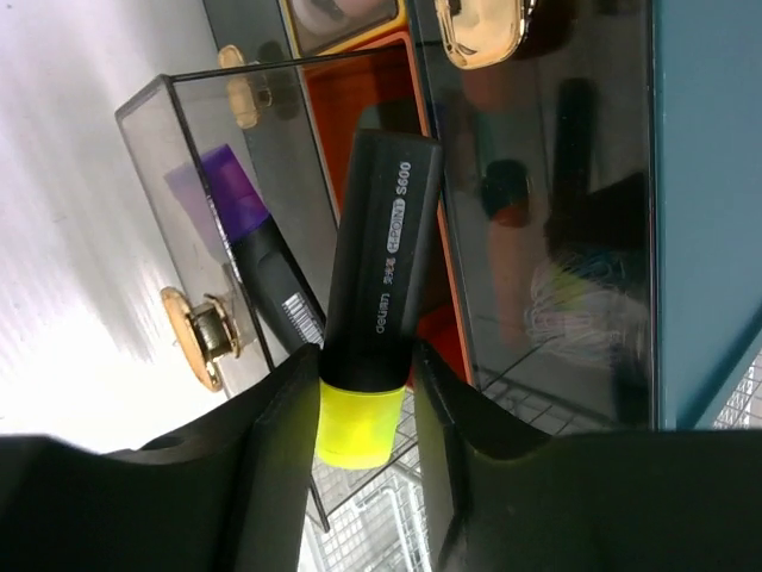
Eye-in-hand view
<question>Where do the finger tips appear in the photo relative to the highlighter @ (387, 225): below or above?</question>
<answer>below</answer>
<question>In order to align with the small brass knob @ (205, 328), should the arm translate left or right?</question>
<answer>left</answer>
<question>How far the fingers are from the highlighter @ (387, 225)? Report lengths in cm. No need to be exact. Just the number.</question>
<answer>5</answer>
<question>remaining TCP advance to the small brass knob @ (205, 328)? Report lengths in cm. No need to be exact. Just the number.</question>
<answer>1</answer>
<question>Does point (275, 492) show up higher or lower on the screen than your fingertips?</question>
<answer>lower</answer>
